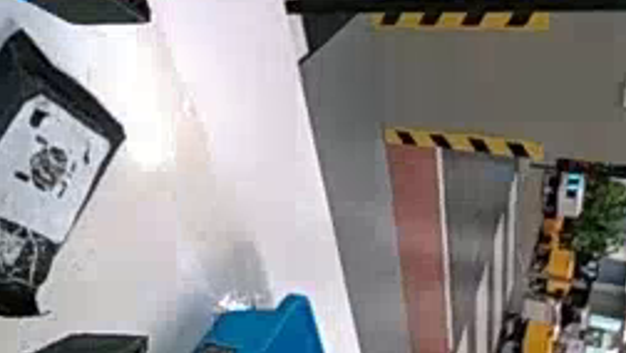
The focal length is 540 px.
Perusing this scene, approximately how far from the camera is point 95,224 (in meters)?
0.362

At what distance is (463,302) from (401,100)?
3249 millimetres

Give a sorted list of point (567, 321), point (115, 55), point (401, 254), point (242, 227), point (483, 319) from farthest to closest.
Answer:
point (567, 321) > point (483, 319) > point (401, 254) > point (242, 227) > point (115, 55)

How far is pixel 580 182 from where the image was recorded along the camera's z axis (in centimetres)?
884.9

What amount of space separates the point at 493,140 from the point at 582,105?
17.07 inches

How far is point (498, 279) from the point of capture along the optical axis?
6944mm

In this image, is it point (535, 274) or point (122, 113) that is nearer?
point (122, 113)

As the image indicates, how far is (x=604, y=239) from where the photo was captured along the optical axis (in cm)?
917.2

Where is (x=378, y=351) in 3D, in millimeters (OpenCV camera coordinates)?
(411, 1088, 3304)

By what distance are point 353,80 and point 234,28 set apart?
1.990 metres

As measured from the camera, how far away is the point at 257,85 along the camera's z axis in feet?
1.635

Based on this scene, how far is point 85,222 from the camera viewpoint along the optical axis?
35.5 centimetres

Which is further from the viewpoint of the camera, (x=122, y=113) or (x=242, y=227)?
(x=242, y=227)

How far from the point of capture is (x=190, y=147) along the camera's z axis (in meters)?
0.431

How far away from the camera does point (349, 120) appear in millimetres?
2416

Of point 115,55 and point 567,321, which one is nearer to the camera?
point 115,55

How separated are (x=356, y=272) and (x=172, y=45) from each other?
2.467 metres

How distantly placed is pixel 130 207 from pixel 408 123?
7.849 ft

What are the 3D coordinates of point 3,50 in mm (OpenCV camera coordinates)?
(-159, -65, 286)

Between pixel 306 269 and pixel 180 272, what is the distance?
0.709 feet

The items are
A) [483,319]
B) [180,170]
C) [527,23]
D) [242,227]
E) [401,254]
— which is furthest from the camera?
[483,319]

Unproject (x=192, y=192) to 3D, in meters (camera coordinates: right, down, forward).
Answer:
(-0.097, 0.013, 0.442)

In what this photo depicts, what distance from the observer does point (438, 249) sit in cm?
413.9
